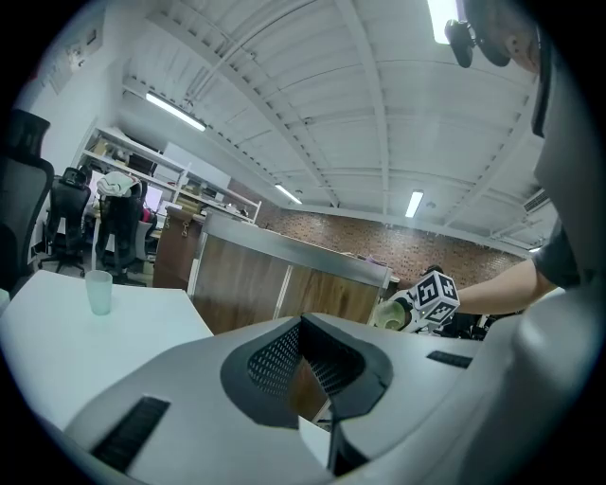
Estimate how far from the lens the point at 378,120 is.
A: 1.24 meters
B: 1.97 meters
A

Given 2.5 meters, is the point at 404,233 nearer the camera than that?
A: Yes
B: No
B

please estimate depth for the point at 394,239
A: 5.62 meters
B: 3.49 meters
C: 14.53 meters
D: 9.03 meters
B

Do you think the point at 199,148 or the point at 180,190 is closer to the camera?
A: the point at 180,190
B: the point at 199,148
A

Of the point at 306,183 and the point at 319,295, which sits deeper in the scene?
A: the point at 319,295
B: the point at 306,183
B

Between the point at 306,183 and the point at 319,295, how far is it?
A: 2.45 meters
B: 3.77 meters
B

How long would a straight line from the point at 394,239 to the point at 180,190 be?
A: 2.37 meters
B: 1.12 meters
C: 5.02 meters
C

